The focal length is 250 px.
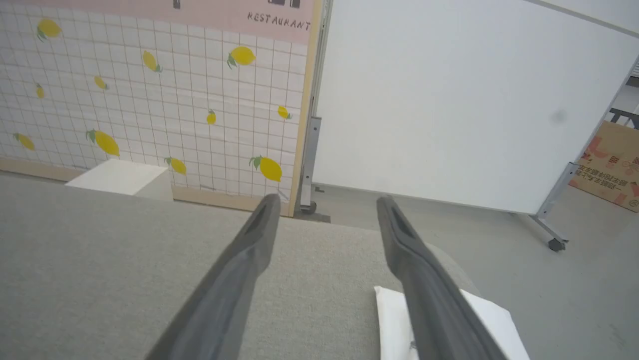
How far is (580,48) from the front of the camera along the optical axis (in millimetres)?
808

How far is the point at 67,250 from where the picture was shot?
0.890 feet

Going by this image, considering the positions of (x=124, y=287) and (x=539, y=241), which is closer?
(x=124, y=287)

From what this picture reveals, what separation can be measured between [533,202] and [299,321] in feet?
4.29

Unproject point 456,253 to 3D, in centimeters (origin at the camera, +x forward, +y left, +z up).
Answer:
(92.2, -51.6, -27.7)

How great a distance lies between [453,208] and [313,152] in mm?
761

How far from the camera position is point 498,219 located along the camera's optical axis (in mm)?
1180

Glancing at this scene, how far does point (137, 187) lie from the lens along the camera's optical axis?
0.75m

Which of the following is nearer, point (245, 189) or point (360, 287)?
point (360, 287)

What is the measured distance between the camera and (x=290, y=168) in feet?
2.85

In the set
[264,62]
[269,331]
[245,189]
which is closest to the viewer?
[269,331]

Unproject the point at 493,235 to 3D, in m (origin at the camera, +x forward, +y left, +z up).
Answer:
(1.062, -0.759, -0.240)

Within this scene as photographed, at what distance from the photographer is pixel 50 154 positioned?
87.8cm

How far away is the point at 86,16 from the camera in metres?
0.66

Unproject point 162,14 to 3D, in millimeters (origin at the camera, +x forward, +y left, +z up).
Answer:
(658, 430, 457)

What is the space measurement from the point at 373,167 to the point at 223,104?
0.62 metres

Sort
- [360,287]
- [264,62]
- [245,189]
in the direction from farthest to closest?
1. [245,189]
2. [264,62]
3. [360,287]

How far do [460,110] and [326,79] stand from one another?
1.699 feet

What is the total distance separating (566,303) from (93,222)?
1256 mm

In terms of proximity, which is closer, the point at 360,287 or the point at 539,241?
the point at 360,287

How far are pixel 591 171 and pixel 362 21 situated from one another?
191.7 centimetres

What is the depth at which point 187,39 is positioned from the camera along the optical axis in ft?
2.25

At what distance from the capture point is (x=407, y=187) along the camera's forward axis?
1088 millimetres
